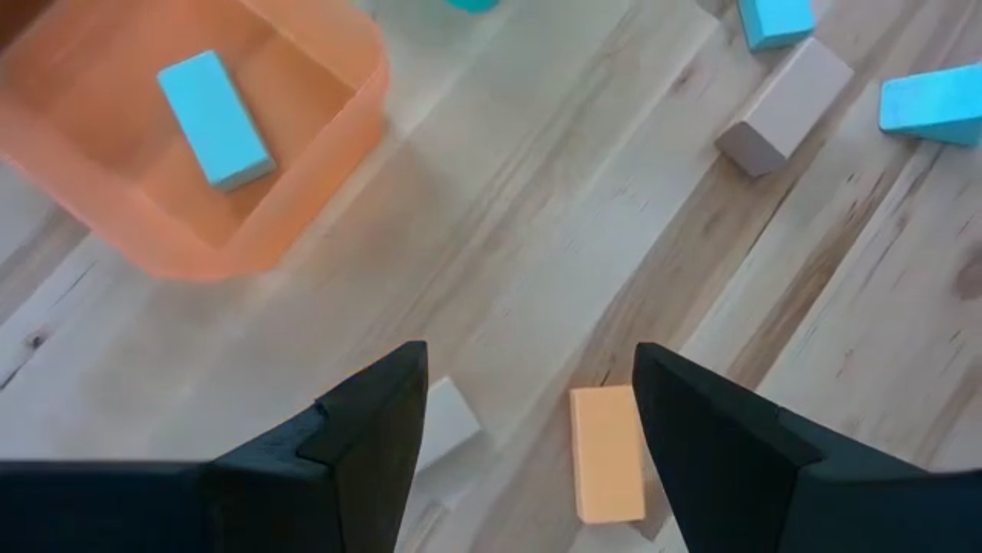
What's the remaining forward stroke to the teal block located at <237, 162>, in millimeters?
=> 138
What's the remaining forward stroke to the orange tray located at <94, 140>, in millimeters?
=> 154
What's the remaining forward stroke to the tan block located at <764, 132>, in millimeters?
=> 153
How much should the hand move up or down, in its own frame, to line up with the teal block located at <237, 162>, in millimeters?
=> up 29
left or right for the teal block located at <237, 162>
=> left
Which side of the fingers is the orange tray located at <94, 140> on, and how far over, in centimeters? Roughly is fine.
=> left 21
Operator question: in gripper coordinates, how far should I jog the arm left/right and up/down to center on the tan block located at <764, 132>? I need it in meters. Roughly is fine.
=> right 0.12; up 0.04
